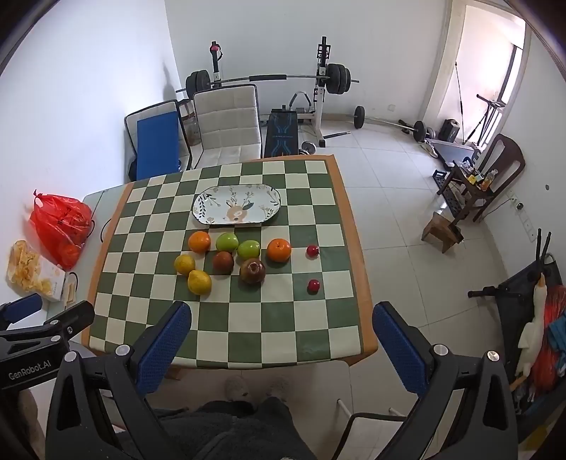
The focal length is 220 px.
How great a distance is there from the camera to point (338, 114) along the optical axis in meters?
2.28

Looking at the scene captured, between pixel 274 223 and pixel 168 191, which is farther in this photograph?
pixel 168 191

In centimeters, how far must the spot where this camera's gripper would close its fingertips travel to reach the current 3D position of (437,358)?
9.2

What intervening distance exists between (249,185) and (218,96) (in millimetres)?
830

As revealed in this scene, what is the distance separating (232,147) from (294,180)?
81.9cm

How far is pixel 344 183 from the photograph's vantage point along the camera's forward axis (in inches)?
68.28

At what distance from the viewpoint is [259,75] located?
1.54 m

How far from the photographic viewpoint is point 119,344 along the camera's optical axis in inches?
17.23

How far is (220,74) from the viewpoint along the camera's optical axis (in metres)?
1.53

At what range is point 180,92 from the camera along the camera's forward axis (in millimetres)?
1794

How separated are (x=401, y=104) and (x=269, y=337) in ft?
9.74

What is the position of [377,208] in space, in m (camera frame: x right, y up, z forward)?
(0.756, 0.252, 1.601)

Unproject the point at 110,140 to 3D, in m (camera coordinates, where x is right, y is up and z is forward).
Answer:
(-1.036, 0.605, 0.914)

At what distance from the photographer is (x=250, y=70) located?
1730 mm

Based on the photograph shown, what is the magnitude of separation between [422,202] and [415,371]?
2032mm

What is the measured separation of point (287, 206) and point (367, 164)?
1582 mm

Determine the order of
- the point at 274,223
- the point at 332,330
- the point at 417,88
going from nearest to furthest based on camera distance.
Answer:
the point at 332,330 < the point at 274,223 < the point at 417,88

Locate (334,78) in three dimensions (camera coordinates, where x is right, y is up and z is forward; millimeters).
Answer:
(475, 1446, 1516)

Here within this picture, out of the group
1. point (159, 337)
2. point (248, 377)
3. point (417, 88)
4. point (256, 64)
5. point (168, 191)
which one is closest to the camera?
point (159, 337)

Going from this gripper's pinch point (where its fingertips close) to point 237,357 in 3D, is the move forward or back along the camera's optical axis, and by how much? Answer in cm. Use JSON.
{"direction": "forward", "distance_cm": 31.9}

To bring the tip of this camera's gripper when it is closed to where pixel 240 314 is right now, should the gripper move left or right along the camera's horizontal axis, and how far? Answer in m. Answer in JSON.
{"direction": "left", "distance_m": 0.103}

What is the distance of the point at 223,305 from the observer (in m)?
0.52

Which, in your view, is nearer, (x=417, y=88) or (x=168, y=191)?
(x=168, y=191)

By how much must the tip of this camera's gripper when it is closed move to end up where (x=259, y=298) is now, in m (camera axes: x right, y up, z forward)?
(-0.056, -0.108, 0.397)

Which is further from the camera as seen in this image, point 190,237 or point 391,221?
point 391,221

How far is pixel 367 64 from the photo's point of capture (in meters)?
1.67

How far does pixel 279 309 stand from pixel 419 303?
116.9 centimetres
